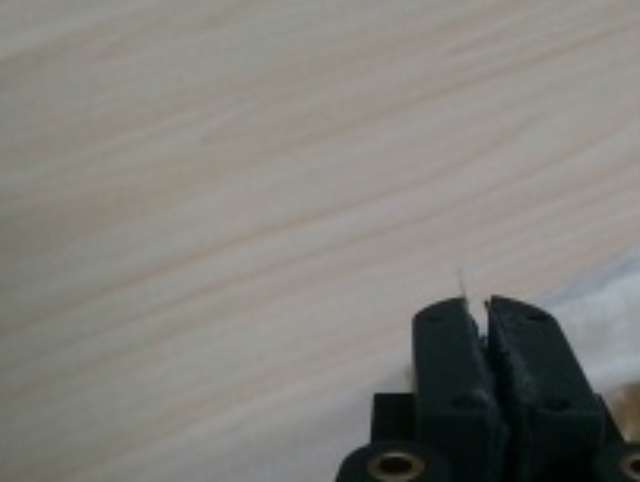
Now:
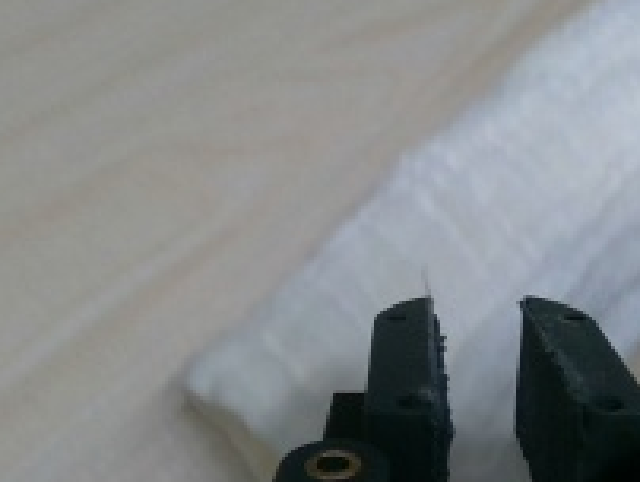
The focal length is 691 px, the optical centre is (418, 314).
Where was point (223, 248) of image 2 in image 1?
out of view
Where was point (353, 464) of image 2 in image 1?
on the gripper
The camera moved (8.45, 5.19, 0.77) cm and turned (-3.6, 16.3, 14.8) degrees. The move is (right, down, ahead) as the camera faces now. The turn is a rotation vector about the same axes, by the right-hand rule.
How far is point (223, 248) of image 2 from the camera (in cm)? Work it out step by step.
Match in image 1: out of view, so can't triangulate
Depth ≈ 16.6 cm
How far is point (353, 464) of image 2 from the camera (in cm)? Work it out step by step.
Match in image 1: it moves with the camera, so can't triangulate
Depth ≈ 7.2 cm
